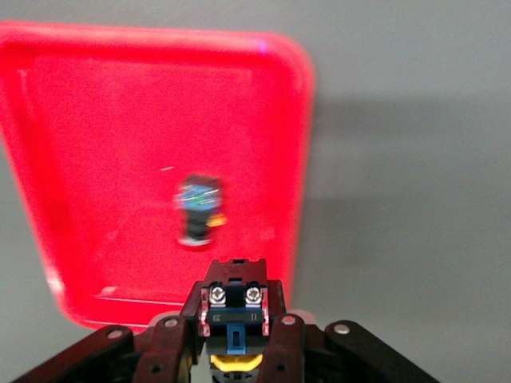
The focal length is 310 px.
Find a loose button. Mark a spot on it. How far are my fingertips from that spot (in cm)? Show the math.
Where the fingertips would meet: pixel (238, 311), depth ≈ 16.4 cm
Loose button: pixel (200, 205), depth ≈ 29.7 cm
Forward = object depth - fingertip depth = 29.7 - 16.4 = 13.3 cm
Right of the fingertips ≈ -4.4 cm
Down from the fingertips ≈ -5.2 cm
Total distance = √(forward² + right² + down²) = √(13.3² + (-4.4)² + (-5.2)²) = 14.9 cm
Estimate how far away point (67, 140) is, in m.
0.298
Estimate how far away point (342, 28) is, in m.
0.245
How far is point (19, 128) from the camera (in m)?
0.276
